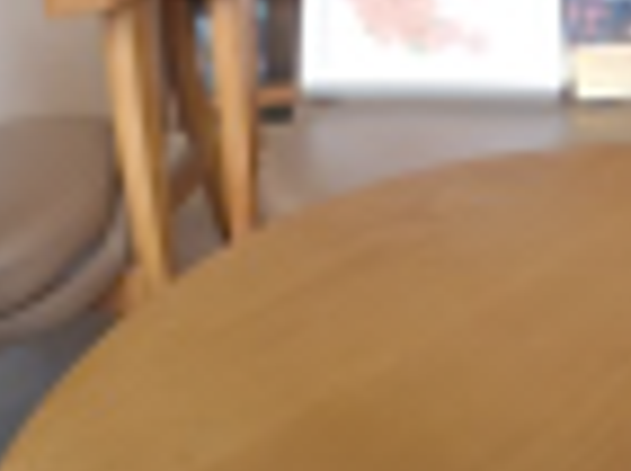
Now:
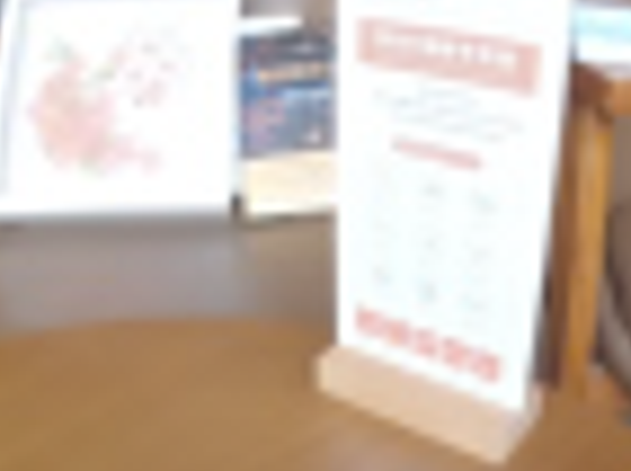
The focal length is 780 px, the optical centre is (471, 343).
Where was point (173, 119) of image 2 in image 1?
[497, 6]
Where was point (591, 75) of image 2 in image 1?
out of view
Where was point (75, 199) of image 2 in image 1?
[400, 76]
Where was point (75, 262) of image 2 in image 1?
[425, 128]
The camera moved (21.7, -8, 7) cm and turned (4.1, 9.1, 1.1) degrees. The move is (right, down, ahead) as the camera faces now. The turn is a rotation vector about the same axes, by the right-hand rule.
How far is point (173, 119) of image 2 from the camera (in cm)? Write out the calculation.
Match in image 1: (497, 6)
Lens distortion: too large to triangulate
Estimated depth ≈ 78.9 cm
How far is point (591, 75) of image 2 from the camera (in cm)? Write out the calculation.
Match in image 1: out of view, so can't triangulate
Estimated depth ≈ 61.3 cm
